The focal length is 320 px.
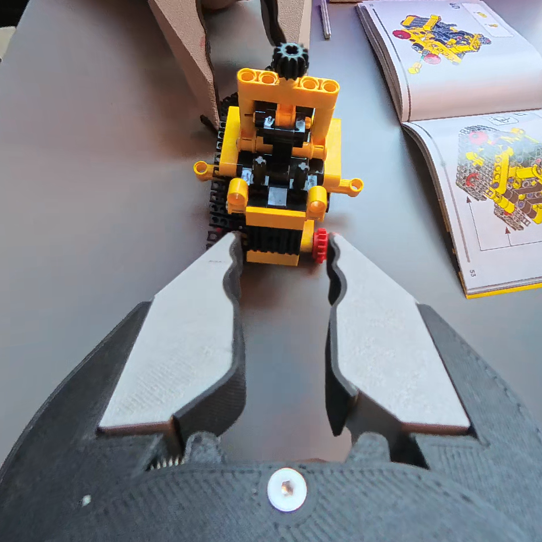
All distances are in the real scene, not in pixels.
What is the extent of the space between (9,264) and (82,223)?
39mm

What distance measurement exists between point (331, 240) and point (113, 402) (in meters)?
0.090

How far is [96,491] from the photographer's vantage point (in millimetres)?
55

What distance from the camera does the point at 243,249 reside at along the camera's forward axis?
0.150m

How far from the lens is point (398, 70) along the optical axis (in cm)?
20.3

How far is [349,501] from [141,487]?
1.25 inches

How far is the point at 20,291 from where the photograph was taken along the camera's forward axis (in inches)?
6.63

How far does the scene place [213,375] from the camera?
7.3 cm

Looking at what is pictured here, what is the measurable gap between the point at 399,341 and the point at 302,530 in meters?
0.048

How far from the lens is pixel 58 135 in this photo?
0.204 m

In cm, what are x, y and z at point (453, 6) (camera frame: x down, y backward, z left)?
(-20.3, -24.0, -14.0)

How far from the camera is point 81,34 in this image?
0.775 ft

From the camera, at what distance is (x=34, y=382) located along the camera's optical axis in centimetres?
15.3

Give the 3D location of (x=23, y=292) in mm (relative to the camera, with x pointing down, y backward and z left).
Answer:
(10, -168, 123)

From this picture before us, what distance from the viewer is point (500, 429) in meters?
0.061

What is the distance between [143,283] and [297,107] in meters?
0.112

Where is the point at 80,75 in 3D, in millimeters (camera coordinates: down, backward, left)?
(-131, -222, 127)
